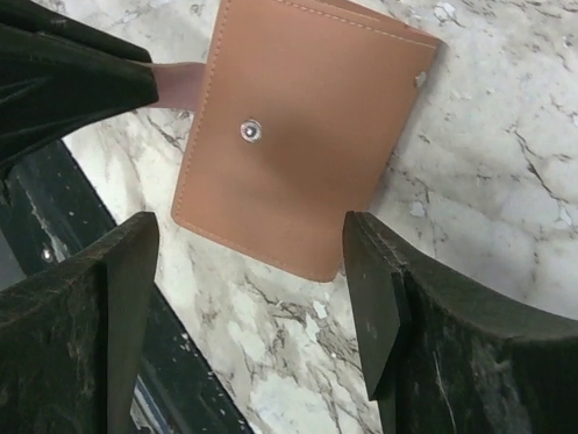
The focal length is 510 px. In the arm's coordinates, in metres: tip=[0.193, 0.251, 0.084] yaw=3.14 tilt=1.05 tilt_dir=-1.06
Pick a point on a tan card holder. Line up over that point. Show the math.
Tan card holder: at (316, 66)
Where the gripper would land: (353, 202)
Gap right in the picture ≈ -0.005 m
Gap up in the picture ≈ 0.050 m
Picture right, in the arm's axes = (cos(yaw), sin(yaw)) = (cos(3.14), sin(3.14)) = (-1.000, 0.002)
Picture up, in the arm's axes = (-sin(yaw), cos(yaw)) = (-0.002, -1.000)
Move = gap right · picture right + gap up · picture up = -0.005 · (-1.000, 0.002) + 0.050 · (-0.002, -1.000) = (0.005, -0.050) m
Target = tip + move = (0.193, 0.251) + (0.005, -0.050) = (0.198, 0.201) m
Length of the move = √(0.005² + (-0.050)²) = 0.050 m
Lined up to begin with (within 0.02 m)? 0.050 ≥ 0.02, so no
